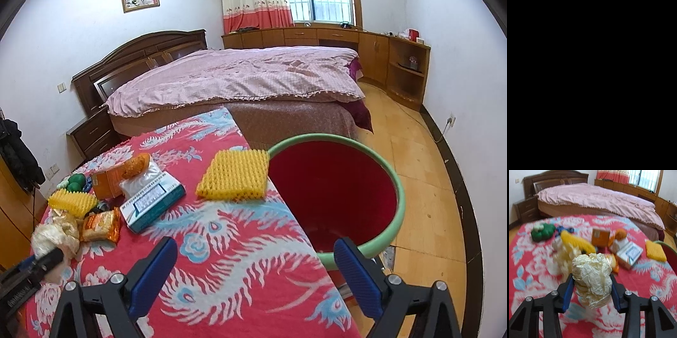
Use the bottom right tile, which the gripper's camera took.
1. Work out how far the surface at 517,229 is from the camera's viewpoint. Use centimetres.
123.9 cm
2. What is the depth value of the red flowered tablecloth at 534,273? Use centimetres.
18.3 cm
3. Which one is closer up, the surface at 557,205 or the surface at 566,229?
the surface at 566,229
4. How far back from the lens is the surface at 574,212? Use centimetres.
97.3 cm
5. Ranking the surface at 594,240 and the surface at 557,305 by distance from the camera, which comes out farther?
the surface at 594,240
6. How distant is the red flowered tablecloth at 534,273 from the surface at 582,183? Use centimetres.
294.6 cm
